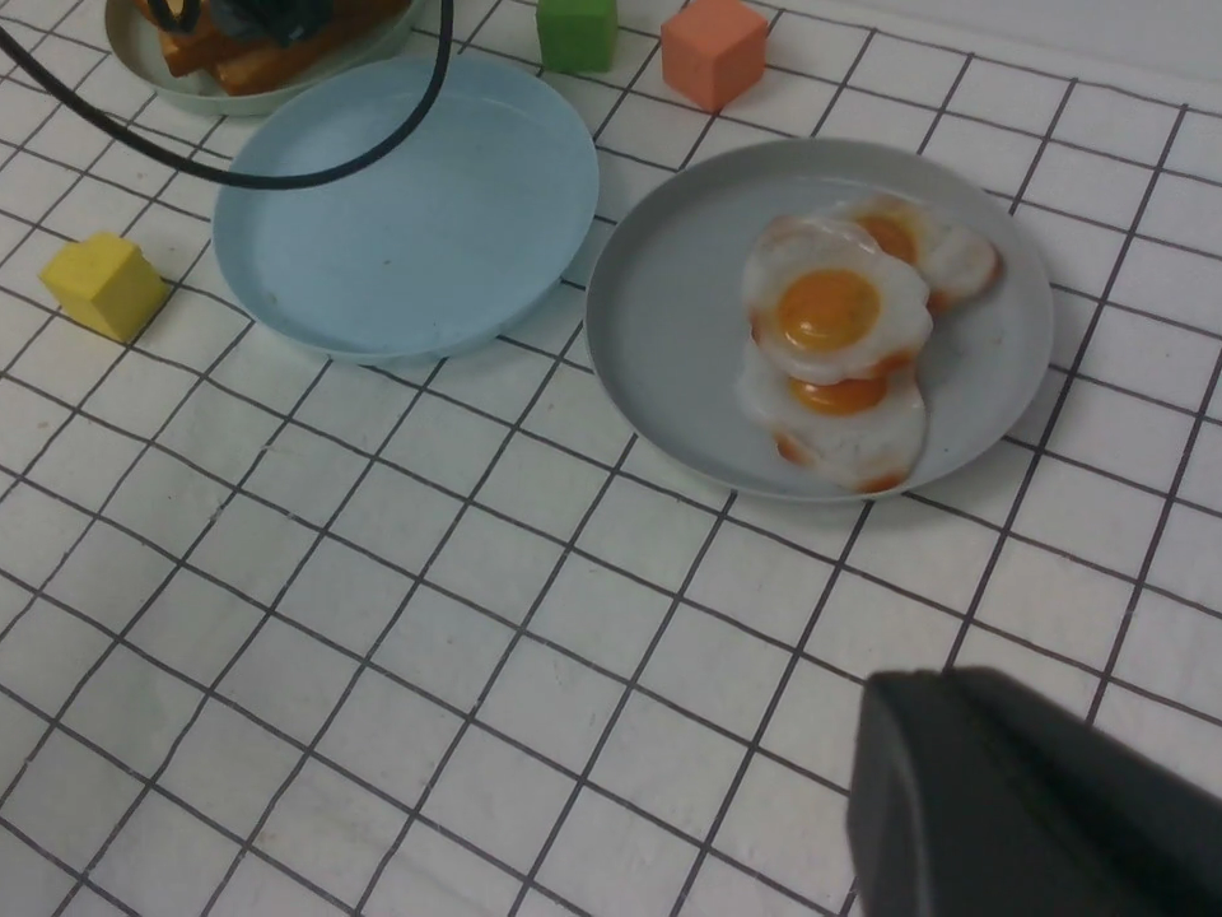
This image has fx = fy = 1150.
- For the grey plate at x=665, y=322 to end up at the yellow cube at x=111, y=291, does it shift right or left?
- left
- Is the yellow cube at x=111, y=291 thinner than 1 inch in width?
- no
